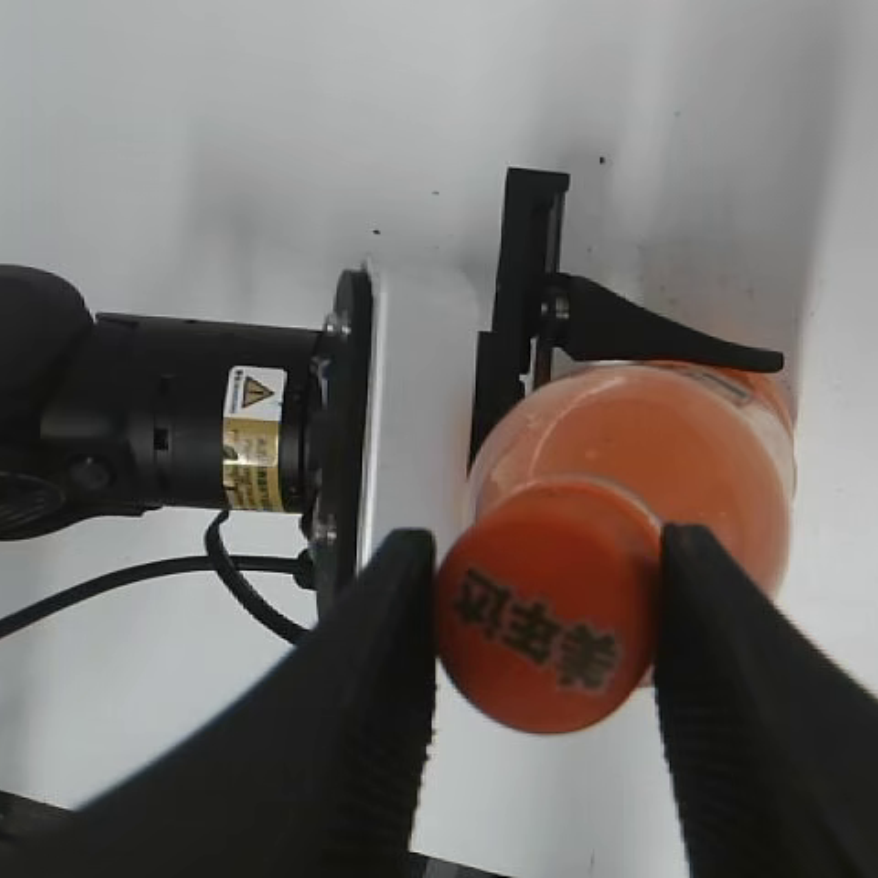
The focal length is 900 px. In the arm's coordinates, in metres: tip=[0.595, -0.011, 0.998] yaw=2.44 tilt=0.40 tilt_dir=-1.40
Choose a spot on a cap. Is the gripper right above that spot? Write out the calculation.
Cap: pixel (547, 628)
Going straight down, the gripper lands at: (551, 594)
Gap right in the image: about 0.004 m
Gap up in the image: about 0.002 m
Image right, in the arm's axes = (cos(yaw), sin(yaw)) = (cos(2.44), sin(2.44)) = (-0.764, 0.645)
Image up, in the arm's axes = (-sin(yaw), cos(yaw)) = (-0.645, -0.764)
Move = gap right * image right + gap up * image up = 0.004 * (-0.764, 0.645) + 0.002 * (-0.645, -0.764) = (-0.004, 0.001) m
New position = tip + move = (0.595, -0.011) + (-0.004, 0.001) = (0.591, -0.010) m
Distance to move = sqrt((-0.004)^2 + 0.001^2) = 0.004 m
Lined up (within 0.02 m)? 0.004 < 0.02, so yes
